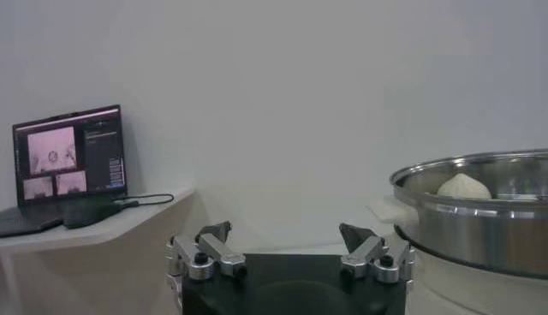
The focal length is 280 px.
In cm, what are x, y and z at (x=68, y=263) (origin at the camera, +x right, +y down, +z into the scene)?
(-66.6, 33.5, 89.6)

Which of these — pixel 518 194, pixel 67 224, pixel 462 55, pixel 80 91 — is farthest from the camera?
pixel 80 91

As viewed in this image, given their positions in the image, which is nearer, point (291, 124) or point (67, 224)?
point (67, 224)

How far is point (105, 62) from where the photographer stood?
82.8 centimetres

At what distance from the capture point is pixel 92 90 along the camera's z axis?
84.1 centimetres

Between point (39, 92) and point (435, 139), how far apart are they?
3.806 ft

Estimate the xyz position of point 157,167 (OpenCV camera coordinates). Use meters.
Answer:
(-0.340, 0.025, 0.815)

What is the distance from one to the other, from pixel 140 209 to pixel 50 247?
162 mm

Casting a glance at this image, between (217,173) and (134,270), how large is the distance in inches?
16.22

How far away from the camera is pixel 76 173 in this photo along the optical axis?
802mm

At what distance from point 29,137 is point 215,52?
2.062 ft

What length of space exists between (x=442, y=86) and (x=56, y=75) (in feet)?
3.603

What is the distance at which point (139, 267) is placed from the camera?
2.791 ft

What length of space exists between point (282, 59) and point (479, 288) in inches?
24.34

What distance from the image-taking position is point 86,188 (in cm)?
79.2

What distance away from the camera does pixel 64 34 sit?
2.793 ft

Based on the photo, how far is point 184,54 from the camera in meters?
0.778

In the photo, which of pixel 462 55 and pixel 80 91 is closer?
pixel 462 55

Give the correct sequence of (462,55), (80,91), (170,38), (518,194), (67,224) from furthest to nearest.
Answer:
1. (80,91)
2. (170,38)
3. (462,55)
4. (67,224)
5. (518,194)

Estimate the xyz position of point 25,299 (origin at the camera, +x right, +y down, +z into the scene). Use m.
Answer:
(-0.838, 0.470, 0.937)

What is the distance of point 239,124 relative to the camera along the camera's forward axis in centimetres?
76.1

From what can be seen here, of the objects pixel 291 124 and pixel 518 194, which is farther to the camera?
pixel 291 124

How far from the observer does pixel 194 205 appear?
80.2 cm
